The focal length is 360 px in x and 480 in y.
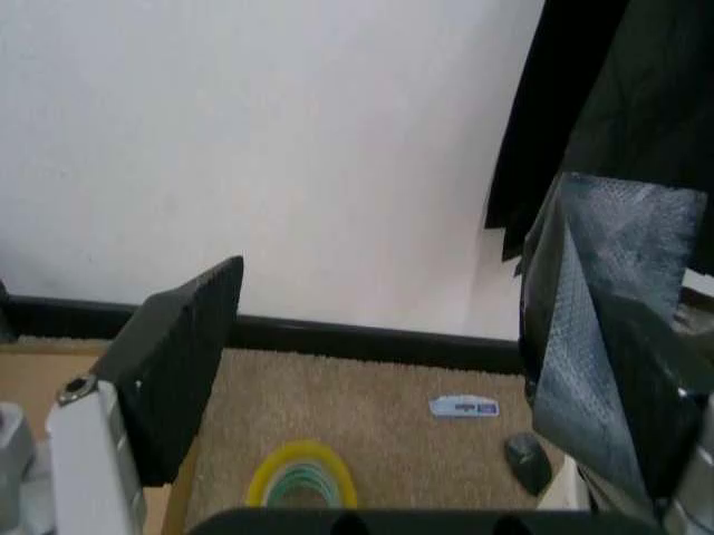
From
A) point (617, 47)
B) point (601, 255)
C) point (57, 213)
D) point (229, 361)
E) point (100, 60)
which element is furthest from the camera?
point (229, 361)

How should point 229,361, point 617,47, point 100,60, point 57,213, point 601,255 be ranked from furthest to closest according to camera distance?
point 229,361 > point 57,213 > point 100,60 > point 617,47 > point 601,255

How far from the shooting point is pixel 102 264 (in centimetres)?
47.7

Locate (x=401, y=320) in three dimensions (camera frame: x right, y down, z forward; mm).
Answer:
(68, 56, 542)

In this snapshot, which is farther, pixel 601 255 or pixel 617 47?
pixel 617 47

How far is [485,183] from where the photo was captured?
430mm

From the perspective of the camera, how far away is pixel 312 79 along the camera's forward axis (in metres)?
0.367

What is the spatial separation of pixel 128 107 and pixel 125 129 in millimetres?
21

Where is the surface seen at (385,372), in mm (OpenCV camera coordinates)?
(46, 119, 564)

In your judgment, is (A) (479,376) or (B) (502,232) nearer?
(B) (502,232)

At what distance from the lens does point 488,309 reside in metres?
0.535

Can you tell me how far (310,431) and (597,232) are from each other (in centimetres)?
44.7

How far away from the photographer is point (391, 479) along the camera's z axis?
471 mm

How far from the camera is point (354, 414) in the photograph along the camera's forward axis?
51.7cm

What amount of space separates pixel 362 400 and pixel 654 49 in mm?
434

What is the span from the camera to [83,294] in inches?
19.80

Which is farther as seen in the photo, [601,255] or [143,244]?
[143,244]

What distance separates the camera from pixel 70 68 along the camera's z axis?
1.167 feet

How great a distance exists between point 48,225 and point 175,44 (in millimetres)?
260

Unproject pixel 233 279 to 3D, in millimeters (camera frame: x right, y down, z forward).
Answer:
(-39, 2, 116)

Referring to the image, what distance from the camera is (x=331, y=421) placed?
50.6 centimetres

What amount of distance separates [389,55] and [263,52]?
0.406ft

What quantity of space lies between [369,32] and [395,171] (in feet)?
0.383
